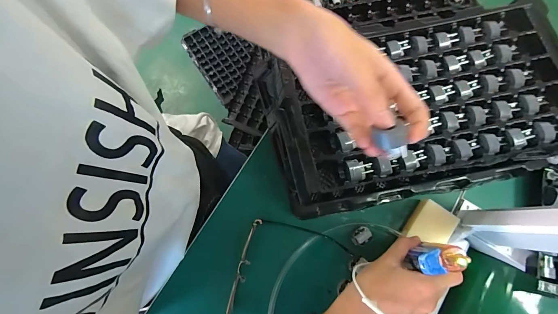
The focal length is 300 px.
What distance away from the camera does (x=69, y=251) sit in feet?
0.708

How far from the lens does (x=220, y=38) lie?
1.348 metres

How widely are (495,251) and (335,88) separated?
0.376 m

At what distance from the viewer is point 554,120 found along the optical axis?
34.9 centimetres

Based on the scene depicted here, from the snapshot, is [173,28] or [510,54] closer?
[510,54]

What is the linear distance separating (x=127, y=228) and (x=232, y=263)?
0.629ft

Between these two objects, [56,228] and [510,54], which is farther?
[510,54]

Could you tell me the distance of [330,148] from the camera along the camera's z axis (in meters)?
0.354

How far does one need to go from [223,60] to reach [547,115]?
3.837ft

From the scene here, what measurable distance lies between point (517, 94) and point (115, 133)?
44.2cm

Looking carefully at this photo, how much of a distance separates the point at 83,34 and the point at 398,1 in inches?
17.88

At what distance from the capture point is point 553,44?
37.5cm

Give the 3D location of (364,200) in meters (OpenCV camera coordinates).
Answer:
(0.118, 0.060, 0.413)

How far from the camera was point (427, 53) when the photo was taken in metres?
0.384

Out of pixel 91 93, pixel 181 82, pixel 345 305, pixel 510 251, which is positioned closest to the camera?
pixel 91 93

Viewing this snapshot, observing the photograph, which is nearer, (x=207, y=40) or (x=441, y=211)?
(x=441, y=211)

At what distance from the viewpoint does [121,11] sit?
0.304 metres

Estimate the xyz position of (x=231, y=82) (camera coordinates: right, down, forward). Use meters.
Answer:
(-0.204, -0.319, 1.285)

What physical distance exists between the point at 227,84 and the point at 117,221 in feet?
3.555

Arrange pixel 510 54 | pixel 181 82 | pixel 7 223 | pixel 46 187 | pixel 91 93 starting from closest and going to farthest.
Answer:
pixel 7 223
pixel 46 187
pixel 91 93
pixel 510 54
pixel 181 82

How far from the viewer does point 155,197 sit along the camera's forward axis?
309mm

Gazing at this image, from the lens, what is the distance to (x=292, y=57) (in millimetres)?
268

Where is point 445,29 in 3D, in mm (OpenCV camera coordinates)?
(220, -168, 395)
